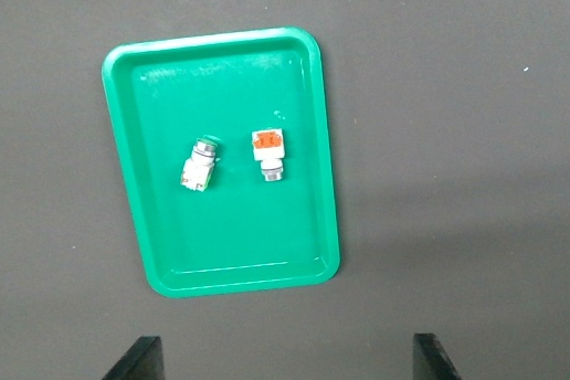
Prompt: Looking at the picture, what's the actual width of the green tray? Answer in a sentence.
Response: Width-wise, the green tray comes in at 26.2 cm.

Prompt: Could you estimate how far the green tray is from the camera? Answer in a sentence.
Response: The distance between the lens and the green tray is 59.4 cm.

